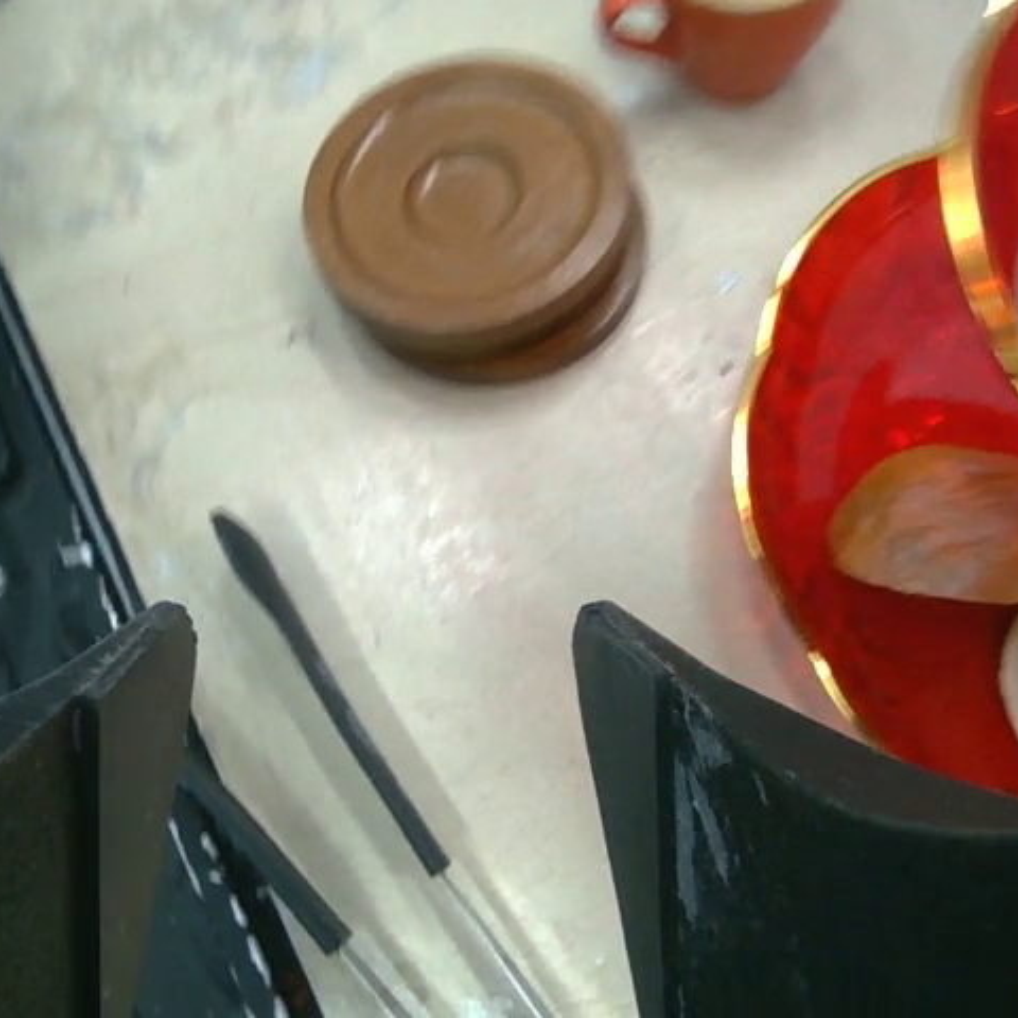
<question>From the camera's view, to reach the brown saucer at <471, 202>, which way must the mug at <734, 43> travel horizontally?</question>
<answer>Left.</answer>
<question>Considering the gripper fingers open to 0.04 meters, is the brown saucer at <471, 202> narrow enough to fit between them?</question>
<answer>Nope.</answer>
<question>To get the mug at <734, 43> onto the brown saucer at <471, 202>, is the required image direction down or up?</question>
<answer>Down.</answer>
